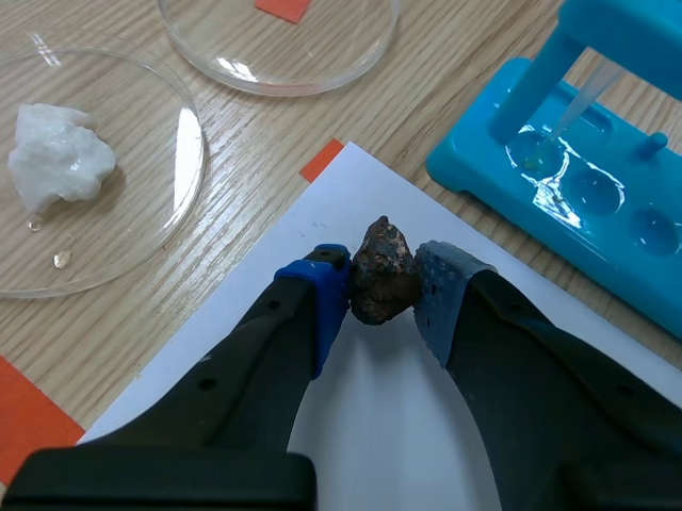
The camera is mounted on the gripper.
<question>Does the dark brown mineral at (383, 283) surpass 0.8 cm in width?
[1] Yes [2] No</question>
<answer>1</answer>
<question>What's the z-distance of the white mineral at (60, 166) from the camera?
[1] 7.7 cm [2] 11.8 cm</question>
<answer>2</answer>
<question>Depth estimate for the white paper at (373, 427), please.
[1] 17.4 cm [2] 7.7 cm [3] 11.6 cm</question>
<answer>3</answer>
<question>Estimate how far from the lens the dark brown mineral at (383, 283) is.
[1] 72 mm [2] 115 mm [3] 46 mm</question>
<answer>2</answer>
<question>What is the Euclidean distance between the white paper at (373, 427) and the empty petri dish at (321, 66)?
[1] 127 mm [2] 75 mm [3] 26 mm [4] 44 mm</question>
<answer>1</answer>
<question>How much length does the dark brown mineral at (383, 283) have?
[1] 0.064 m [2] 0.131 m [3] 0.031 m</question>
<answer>3</answer>
